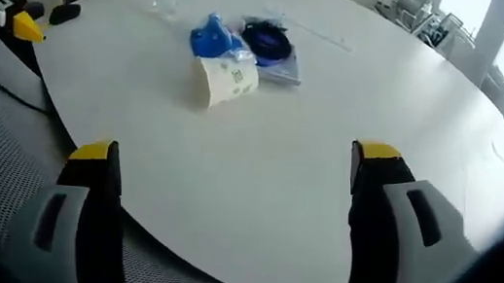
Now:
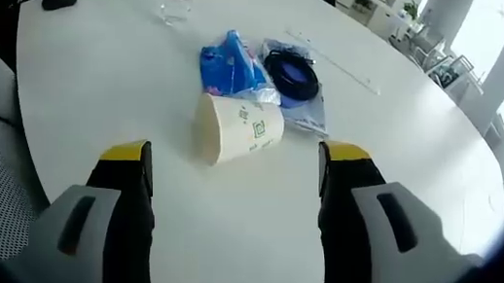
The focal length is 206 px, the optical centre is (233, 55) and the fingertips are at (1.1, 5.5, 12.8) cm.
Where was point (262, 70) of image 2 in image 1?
[240, 40]
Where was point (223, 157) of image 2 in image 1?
[213, 102]
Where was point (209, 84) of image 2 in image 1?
[199, 53]
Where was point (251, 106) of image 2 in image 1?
[230, 62]
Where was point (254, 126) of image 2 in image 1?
[233, 74]
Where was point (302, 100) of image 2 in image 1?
[276, 59]
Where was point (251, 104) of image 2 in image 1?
[230, 61]
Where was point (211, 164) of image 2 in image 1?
[204, 107]
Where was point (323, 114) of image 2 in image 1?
[296, 67]
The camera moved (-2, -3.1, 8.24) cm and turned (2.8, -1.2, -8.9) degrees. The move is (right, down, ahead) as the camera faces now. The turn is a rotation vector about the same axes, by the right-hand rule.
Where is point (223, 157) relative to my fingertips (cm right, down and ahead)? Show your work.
Match in image 1: (213, 102)
Lens distortion: too large to triangulate
Depth ≈ 17.5 cm
Right of the camera ≈ -1.0 cm
Down from the camera ≈ 9.4 cm
Offset = (right, down, depth) - fingertips = (-1.0, 9.4, 17.5) - (1.1, 5.5, 12.8) = (-2.1, 3.9, 4.7) cm
Would the fingertips close on that exact spot? no
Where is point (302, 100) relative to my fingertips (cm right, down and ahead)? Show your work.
Match in image 1: (276, 59)
Lens distortion: too large to triangulate
Depth ≈ 30.6 cm
Right of the camera ≈ 10.8 cm
Down from the camera ≈ 7.1 cm
Offset = (right, down, depth) - fingertips = (10.8, 7.1, 30.6) - (1.1, 5.5, 12.8) = (9.7, 1.6, 17.8) cm
Would the fingertips close on that exact spot? no
